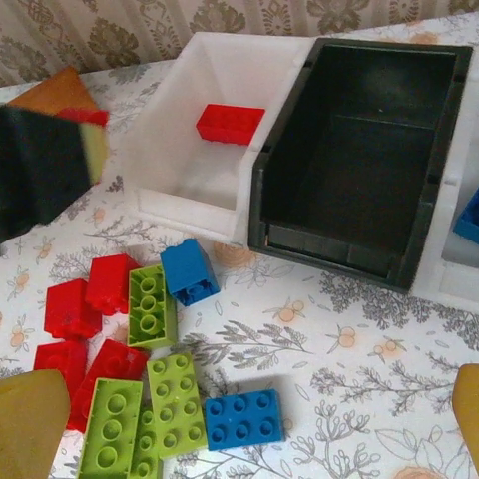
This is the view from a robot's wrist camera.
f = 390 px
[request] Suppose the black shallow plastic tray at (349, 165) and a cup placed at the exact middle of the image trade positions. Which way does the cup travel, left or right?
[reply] right
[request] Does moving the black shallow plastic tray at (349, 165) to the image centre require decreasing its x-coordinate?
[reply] yes
